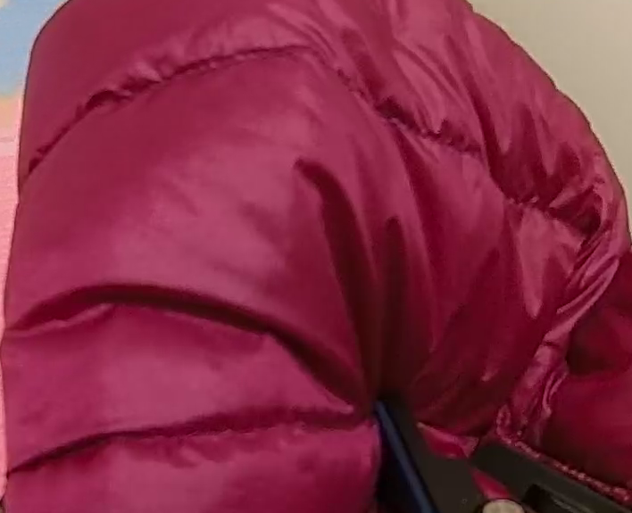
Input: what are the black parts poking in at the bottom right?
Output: they look like the fingers of the gripper.
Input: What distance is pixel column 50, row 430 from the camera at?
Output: 6.9 centimetres
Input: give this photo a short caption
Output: gripper at a magenta puffer jacket
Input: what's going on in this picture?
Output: a shiny magenta quilted puffer jacket fills most of the view, with dark gripper parts against it at the bottom and a pale surface behind.
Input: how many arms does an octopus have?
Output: eight
